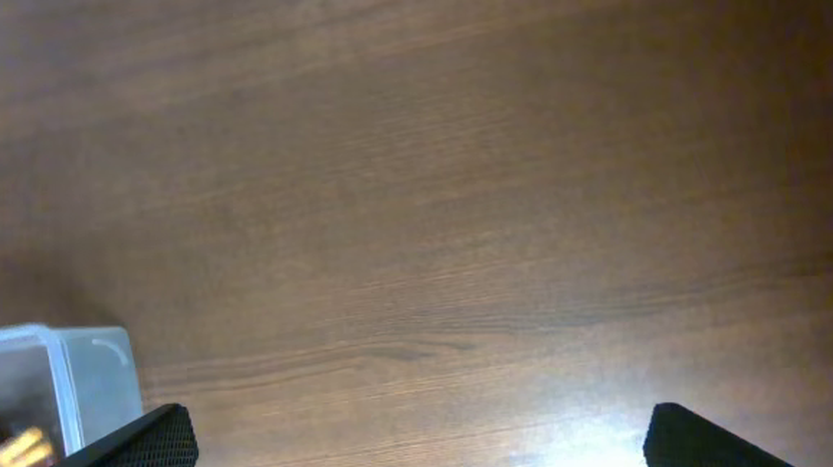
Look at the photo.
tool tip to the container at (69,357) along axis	20.4 cm
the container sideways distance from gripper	25.3 cm left
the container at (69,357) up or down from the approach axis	down
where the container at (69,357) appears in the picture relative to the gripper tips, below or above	above
